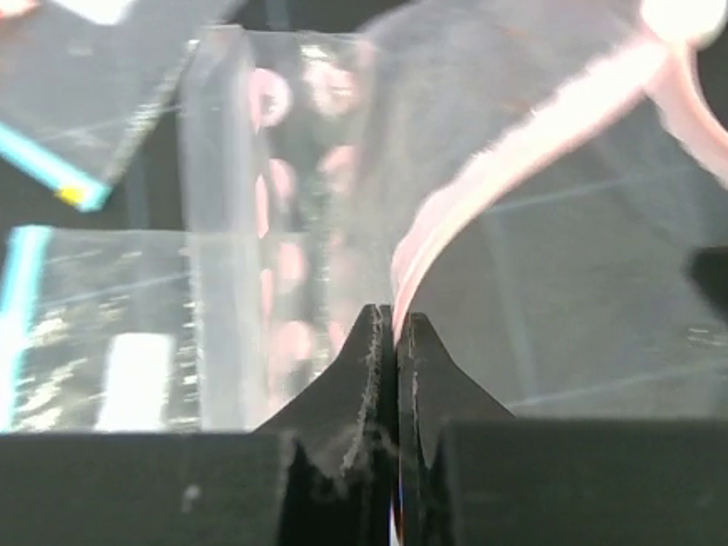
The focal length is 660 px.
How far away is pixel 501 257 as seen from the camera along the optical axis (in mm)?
360

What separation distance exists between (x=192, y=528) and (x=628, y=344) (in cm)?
34.2

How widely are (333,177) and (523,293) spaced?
130mm

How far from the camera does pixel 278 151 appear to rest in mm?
394

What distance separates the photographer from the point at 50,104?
16.89 inches

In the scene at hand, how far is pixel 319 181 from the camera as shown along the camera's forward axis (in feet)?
1.278

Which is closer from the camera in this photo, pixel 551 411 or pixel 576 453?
pixel 576 453

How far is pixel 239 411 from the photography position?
1.212ft

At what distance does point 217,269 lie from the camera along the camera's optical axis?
1.272 feet

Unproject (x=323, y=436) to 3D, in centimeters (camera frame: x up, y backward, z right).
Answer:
(-2.0, -8.1, -0.5)

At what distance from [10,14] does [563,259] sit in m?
0.395

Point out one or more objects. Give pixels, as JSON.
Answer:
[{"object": "zipper", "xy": [543, 132]}]

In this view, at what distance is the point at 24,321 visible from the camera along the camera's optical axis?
1.310 ft

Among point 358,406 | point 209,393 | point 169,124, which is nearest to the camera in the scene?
point 358,406

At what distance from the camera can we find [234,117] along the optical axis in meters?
0.403

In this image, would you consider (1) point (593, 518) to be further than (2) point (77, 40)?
No

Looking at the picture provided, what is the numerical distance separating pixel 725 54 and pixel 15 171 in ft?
1.430

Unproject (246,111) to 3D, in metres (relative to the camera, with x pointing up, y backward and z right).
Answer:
(0.099, -0.402, -0.071)
